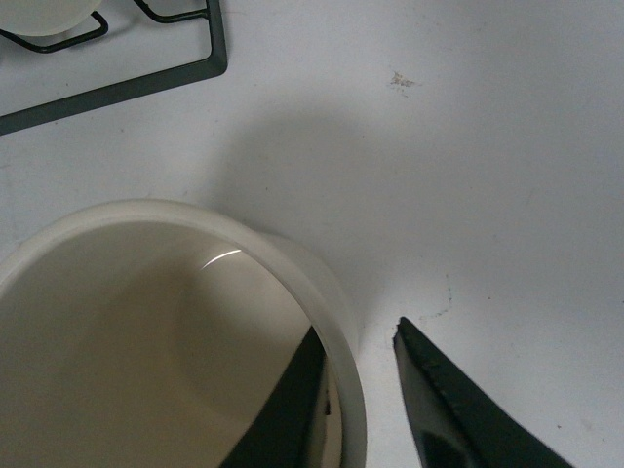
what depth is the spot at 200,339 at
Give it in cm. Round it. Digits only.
17

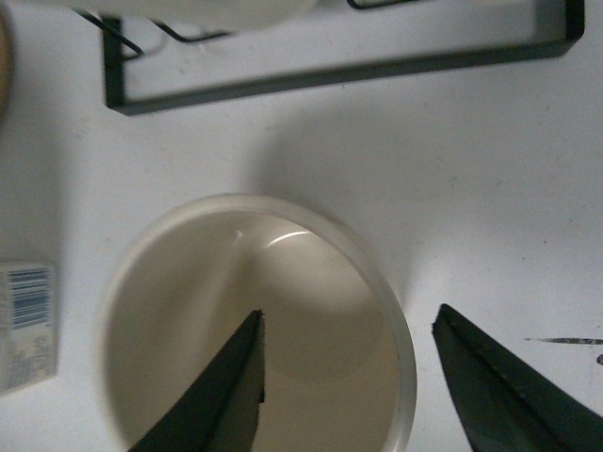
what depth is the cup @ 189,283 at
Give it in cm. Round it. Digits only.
15

